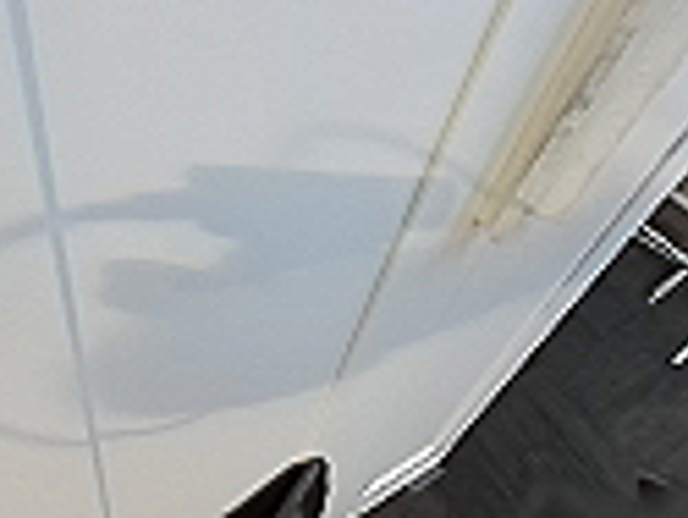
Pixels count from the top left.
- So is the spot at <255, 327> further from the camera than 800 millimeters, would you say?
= nope
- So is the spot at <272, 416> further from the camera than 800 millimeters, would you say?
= nope
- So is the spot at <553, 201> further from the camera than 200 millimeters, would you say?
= yep
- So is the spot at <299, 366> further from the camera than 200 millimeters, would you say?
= yep
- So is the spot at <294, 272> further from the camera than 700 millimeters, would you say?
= nope
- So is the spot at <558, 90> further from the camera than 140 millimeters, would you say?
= yep
